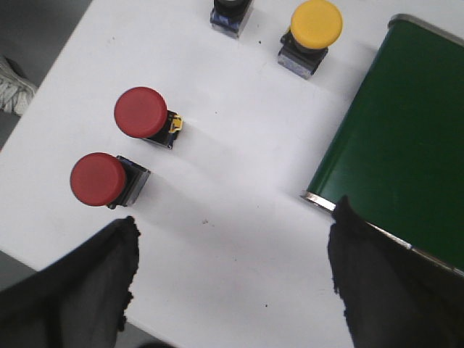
If this photo were printed on thin paper, held up to a light and viewed from the back, on which side would the yellow button near (316,25) be: right or left?
Left
On the horizontal interval spanning the centers of the red button near (141,109) and the yellow button near (316,25), which end, left or right, is the yellow button near (316,25) at?
Right
